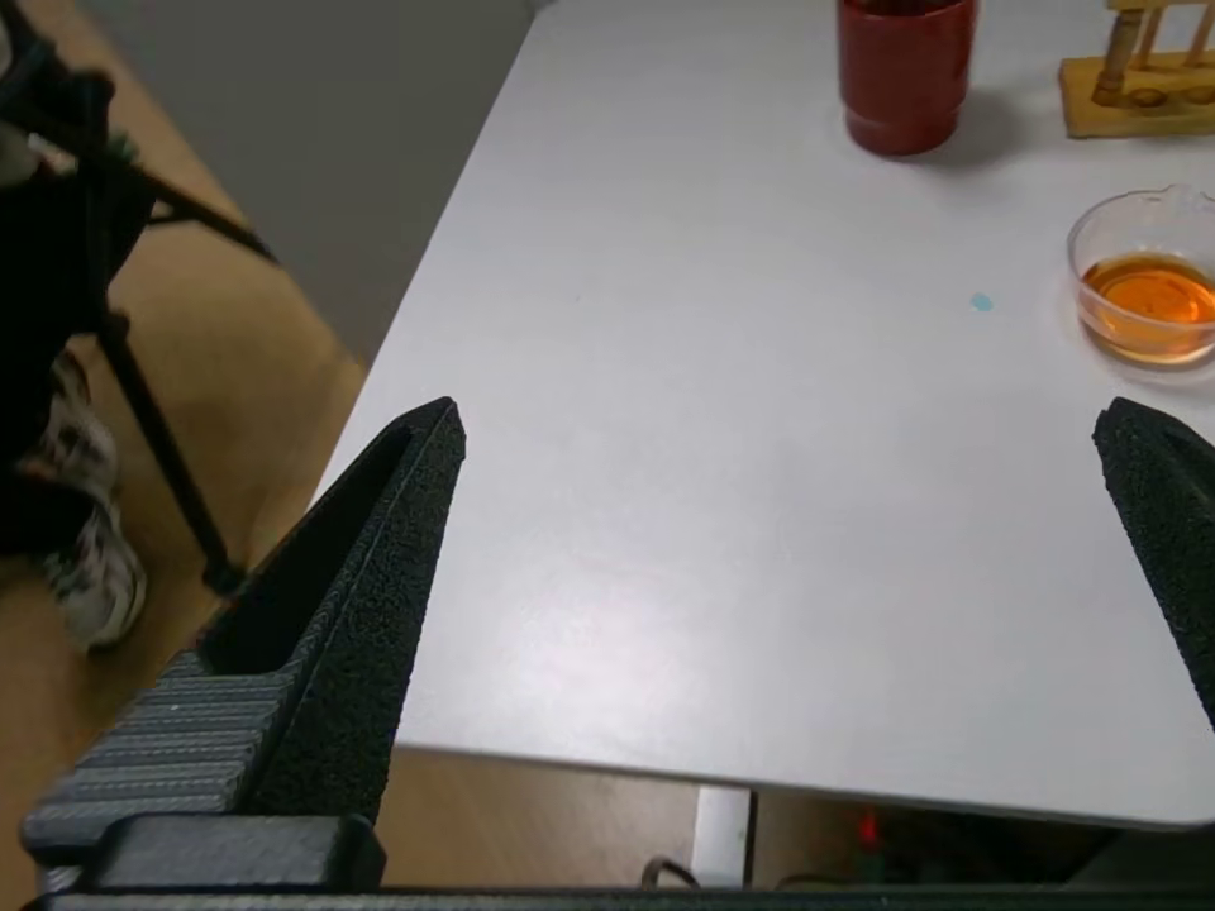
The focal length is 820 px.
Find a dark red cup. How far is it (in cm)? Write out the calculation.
Location: (905, 111)
Opposite edges: (841, 77), (967, 77)
Apparent size = 967 - 841 = 126 px
Physical size ~ 7.1 cm
Distance from the camera = focal length * physical size / apparent size = 820 * 7.1 / 126 = 46.2 cm
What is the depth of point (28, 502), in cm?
122.6
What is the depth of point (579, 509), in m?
0.386
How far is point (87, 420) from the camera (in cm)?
144.1
